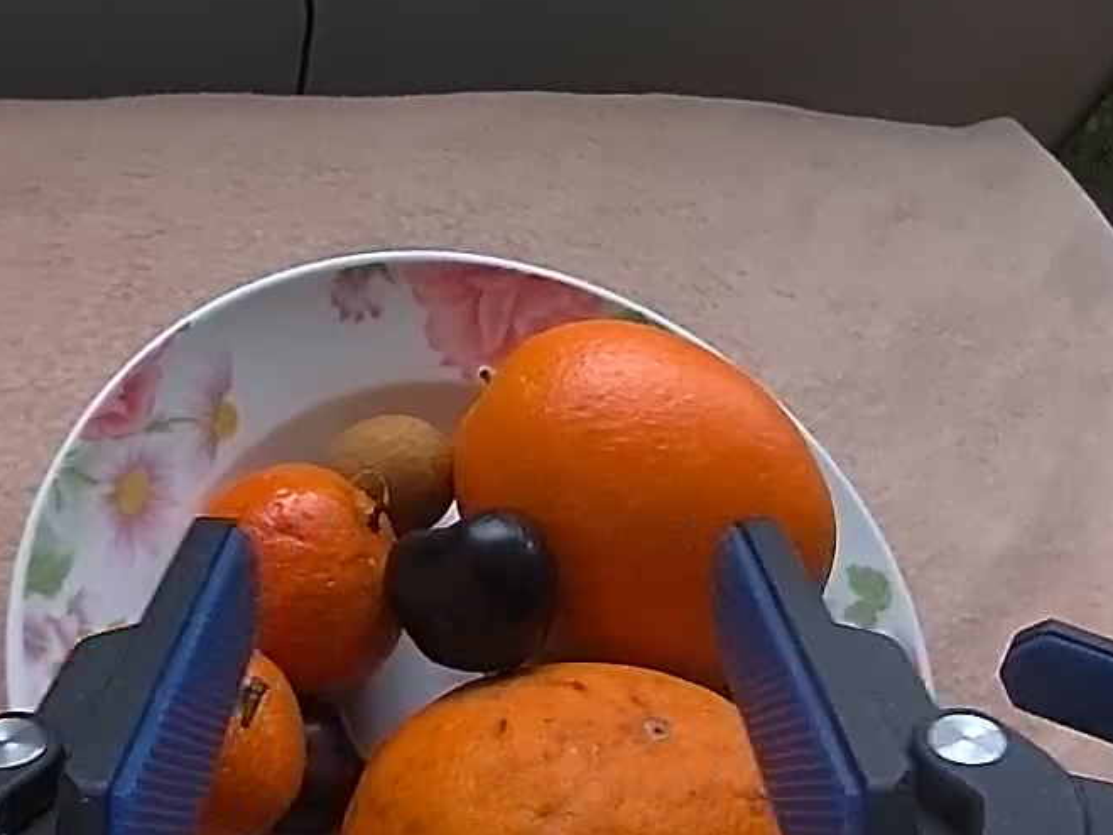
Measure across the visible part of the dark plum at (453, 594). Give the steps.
True size ~ 2.7 cm
Edges: (385, 594), (554, 594)
Size in the image = 554 - 385 = 169 px
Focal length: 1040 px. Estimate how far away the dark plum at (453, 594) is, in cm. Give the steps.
Depth = focal length * true size / size in the image = 1040 * 2.7 / 169 = 16.6 cm
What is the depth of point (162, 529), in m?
0.18
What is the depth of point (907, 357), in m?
0.31
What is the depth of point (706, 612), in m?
0.17
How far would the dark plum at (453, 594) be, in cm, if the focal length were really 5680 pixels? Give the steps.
Depth = focal length * true size / size in the image = 5680 * 2.7 / 169 = 90.7 cm
